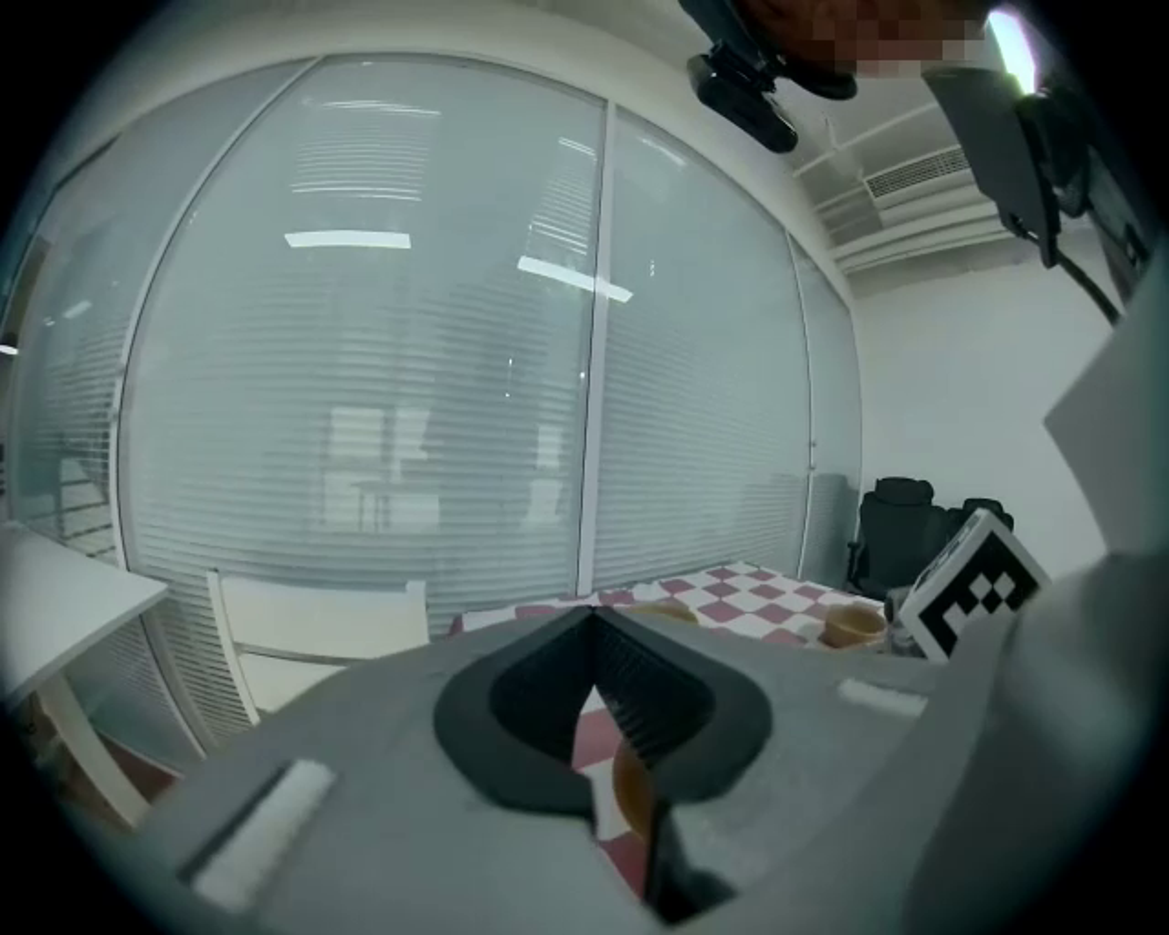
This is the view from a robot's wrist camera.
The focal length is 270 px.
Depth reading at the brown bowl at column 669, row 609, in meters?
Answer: 0.410
